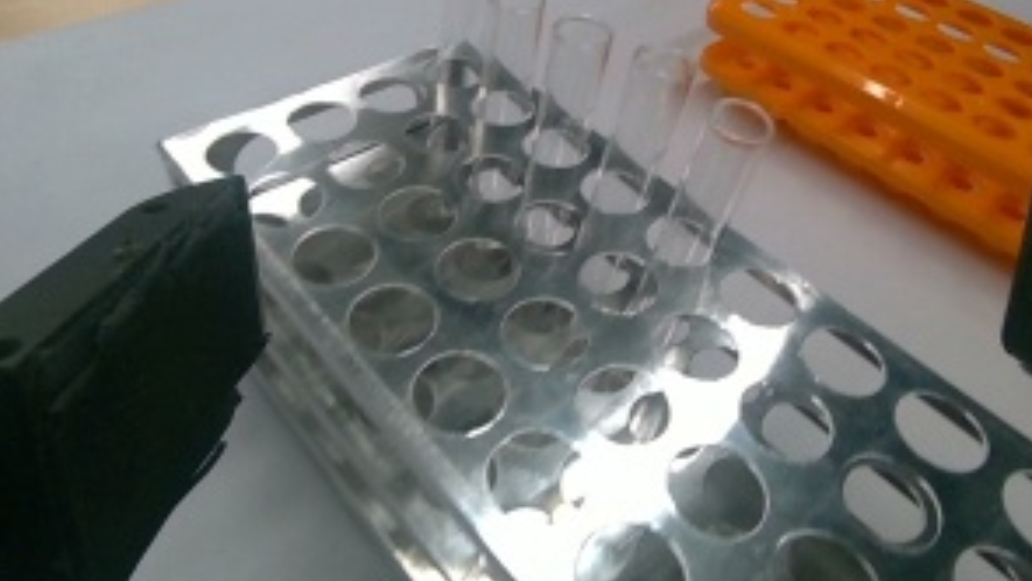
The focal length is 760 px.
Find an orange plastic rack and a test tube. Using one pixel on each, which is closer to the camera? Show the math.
Orange plastic rack: pixel (942, 92), depth ≈ 31.0 cm
Test tube: pixel (659, 75), depth ≈ 17.9 cm
Compare the depths: 17.9 < 31.0
Answer: test tube
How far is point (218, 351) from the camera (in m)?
0.078
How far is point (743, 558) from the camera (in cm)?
12.9
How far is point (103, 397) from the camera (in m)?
0.061
